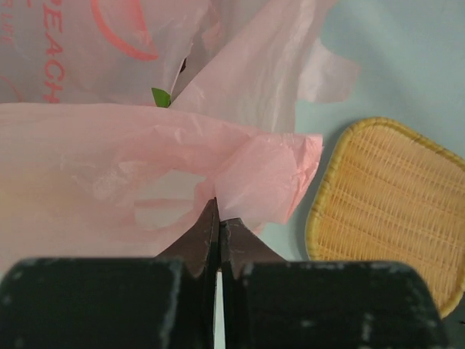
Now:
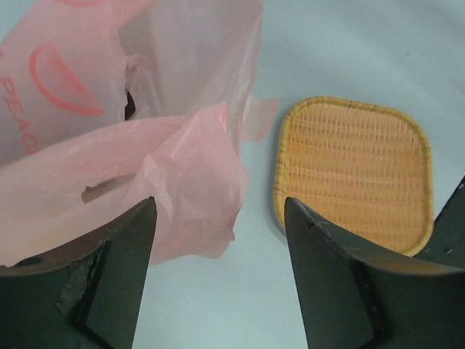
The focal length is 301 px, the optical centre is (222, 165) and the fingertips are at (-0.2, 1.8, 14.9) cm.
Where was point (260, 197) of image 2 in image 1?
[291, 211]
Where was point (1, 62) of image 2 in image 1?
out of view
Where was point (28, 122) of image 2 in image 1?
[62, 47]
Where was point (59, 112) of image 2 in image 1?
[104, 47]
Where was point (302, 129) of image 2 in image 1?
[359, 149]
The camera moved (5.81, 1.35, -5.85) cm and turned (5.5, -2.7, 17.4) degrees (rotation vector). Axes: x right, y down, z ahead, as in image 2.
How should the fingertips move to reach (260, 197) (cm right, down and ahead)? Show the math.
In image 1: (291, 211)
Lens distortion: small
Without the rotation = (291, 211) rotated by (-5.5, 2.7, -17.4) degrees = (323, 216)
Disparity in x = 323 - 260 = 63 px
Pixels from centre = 323 - 222 = 101 px
Depth = (focal length * move right - pixels from centre * move ahead) / disparity = (301 * 5.81 - 101 * (-5.85)) / 63 = (1748.81 - (-590.85)) / 63 = 2339.66 / 63 = 37.1 cm
Right of the camera = (x - centre x) * depth / focal length = (260 - 222) * 37.1 / 301 = 4.7 cm
Down from the camera = (y - centre y) * depth / focal length = (197 - 165) * 37.1 / 301 = 3.9 cm
From the fingertips = (right, down, depth) - fingertips = (4.7, 3.9, 37.1) - (-0.2, 1.8, 14.9) = (4.9, 2.1, 22.2) cm
Would the fingertips close on that exact spot? no
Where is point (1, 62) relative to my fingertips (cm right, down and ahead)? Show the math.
In image 1: out of view, so can't triangulate
Estimated depth ≈ 27.6 cm
Right of the camera = (x - centre x) * depth / focal length = (1 - 222) * 27.6 / 301 = -20.3 cm
Down from the camera = (y - centre y) * depth / focal length = (62 - 165) * 27.6 / 301 = -9.4 cm
From the fingertips = (right, down, depth) - fingertips = (-20.3, -9.4, 27.6) - (-0.2, 1.8, 14.9) = (-20.1, -11.2, 12.7) cm
Would the fingertips close on that exact spot? no
